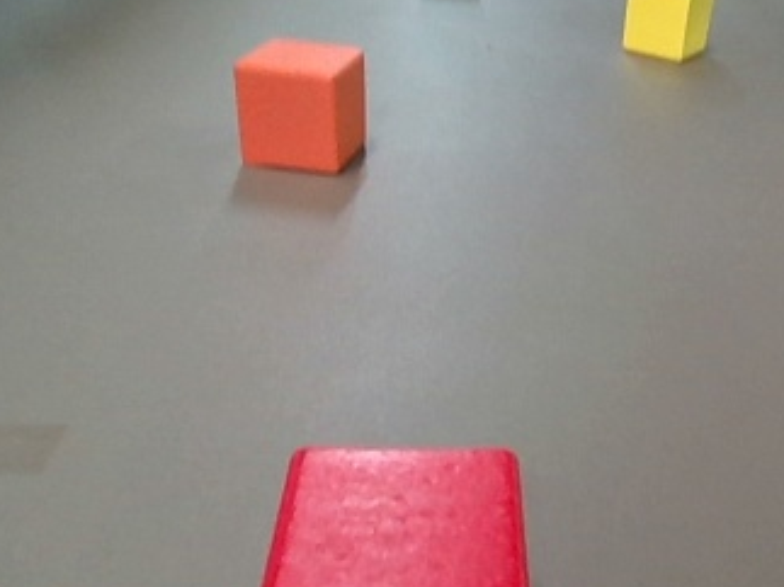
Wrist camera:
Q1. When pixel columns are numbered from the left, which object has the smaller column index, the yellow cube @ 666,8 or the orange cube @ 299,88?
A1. the orange cube

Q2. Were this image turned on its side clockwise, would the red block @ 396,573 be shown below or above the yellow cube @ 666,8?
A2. above

